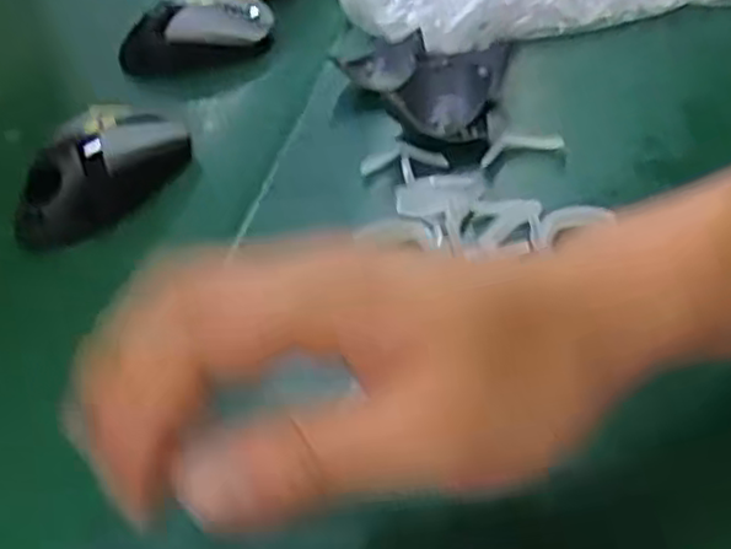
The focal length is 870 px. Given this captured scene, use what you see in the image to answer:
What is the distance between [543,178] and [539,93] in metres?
0.117

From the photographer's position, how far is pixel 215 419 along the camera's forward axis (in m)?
0.229

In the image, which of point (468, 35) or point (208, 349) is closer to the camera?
point (208, 349)

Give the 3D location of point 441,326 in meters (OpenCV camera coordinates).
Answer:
(0.020, 0.014, 0.228)

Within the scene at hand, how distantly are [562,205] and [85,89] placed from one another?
53.3 centimetres

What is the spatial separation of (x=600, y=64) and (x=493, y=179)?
0.164 metres

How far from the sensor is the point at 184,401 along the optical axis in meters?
0.229

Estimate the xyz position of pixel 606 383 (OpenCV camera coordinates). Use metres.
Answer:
(0.067, 0.031, 0.241)

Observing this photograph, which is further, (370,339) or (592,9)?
(592,9)

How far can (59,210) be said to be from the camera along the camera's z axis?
18.68 inches

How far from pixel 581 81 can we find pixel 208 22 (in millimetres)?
262

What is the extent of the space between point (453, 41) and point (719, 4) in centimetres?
18.3

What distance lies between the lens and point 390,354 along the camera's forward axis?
0.225 meters

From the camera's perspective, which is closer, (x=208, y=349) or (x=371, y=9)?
(x=208, y=349)

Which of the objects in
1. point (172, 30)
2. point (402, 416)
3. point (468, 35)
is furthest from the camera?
point (172, 30)

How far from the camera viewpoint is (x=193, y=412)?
229mm

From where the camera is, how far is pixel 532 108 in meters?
0.545

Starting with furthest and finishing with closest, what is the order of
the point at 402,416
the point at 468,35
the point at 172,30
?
1. the point at 172,30
2. the point at 468,35
3. the point at 402,416

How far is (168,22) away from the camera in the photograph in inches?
24.17

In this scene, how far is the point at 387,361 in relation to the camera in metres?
0.226

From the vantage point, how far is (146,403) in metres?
0.232

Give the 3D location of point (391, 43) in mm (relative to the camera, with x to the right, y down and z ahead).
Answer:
(17, -149, 564)

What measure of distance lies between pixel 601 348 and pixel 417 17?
0.370m
